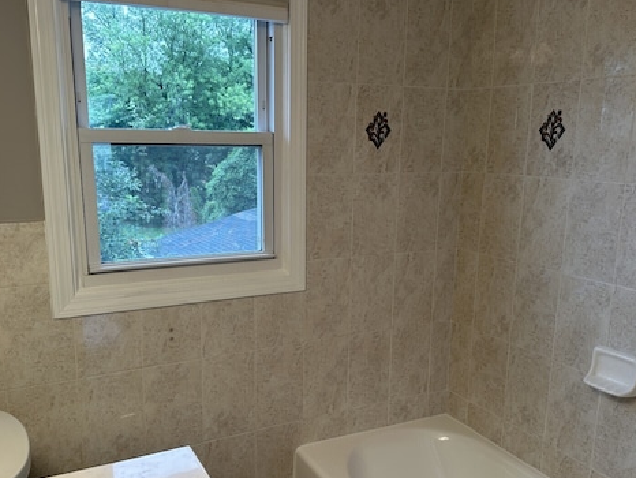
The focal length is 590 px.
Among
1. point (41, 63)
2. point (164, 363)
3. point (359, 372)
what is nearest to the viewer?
point (41, 63)

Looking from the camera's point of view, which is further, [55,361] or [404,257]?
[404,257]

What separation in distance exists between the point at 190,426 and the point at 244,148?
103 cm

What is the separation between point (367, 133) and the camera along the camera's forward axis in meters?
2.28

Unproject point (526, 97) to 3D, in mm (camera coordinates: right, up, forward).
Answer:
(762, 515, 2197)

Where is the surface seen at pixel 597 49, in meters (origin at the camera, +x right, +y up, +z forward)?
(0.90, 0.60, 1.93)

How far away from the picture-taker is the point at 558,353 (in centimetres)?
212

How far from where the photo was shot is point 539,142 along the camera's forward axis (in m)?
2.15

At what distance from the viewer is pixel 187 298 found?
2.05 m

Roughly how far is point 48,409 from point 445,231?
165 centimetres

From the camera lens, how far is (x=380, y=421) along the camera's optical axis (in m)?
2.52

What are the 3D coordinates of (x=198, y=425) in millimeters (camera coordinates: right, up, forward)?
(-438, -684, 2139)

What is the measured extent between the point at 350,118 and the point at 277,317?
795 millimetres

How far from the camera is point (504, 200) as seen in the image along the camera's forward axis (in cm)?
232

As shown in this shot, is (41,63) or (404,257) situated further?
(404,257)

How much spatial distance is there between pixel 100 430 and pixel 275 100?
1.30 meters

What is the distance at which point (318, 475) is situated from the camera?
2184 mm

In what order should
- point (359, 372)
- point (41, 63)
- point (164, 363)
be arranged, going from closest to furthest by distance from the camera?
point (41, 63)
point (164, 363)
point (359, 372)

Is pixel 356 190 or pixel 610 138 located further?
pixel 356 190

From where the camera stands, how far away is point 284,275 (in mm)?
2215

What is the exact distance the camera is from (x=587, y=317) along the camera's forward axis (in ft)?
6.59

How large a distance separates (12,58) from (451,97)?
158cm

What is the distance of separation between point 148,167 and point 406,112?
1009 mm
